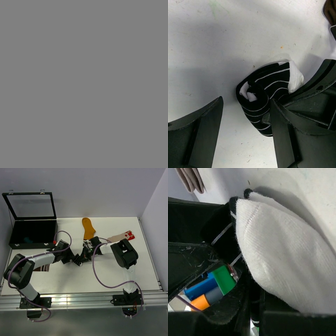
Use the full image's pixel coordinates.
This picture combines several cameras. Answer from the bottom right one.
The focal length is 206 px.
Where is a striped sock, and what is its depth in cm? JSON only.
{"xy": [288, 265], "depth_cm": 8.1}
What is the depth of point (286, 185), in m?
0.082
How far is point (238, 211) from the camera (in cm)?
8.6
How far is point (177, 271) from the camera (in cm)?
13.1
